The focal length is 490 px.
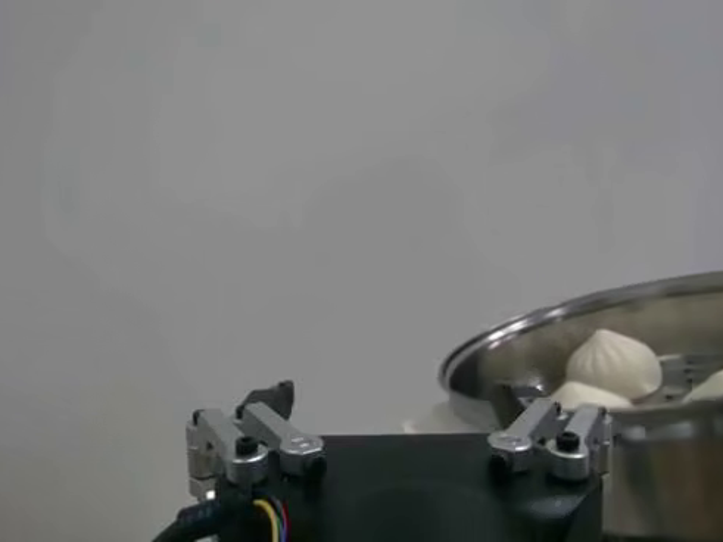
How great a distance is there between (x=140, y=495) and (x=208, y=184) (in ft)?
1.364

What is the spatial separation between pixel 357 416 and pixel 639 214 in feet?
1.588

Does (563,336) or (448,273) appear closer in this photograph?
(563,336)

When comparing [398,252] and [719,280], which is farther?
[398,252]

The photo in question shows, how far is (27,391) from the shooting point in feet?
2.014

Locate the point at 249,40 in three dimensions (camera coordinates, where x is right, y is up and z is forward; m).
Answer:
(-0.144, 0.295, 0.622)

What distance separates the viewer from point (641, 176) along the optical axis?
0.671m

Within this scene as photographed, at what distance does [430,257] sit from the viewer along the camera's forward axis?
2.137 ft

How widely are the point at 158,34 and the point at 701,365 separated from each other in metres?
0.702

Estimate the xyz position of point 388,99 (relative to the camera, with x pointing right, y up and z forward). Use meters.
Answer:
(0.035, 0.226, 0.639)

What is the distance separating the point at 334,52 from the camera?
631mm

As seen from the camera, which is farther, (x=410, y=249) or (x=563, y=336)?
(x=410, y=249)

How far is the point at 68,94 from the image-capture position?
23.81 inches

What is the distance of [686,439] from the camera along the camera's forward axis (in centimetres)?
21.6

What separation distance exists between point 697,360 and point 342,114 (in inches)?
18.98

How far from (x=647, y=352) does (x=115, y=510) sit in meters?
0.655

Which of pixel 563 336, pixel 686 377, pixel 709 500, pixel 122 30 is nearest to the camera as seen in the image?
pixel 709 500

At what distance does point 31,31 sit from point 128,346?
407 mm

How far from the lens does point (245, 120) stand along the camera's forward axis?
0.625 m

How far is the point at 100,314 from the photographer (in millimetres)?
618

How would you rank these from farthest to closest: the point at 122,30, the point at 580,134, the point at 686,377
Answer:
the point at 580,134
the point at 122,30
the point at 686,377

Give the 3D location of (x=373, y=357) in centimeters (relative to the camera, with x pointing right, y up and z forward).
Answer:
(1.6, -11.5, 65.0)

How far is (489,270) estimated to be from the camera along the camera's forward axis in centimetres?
65.8
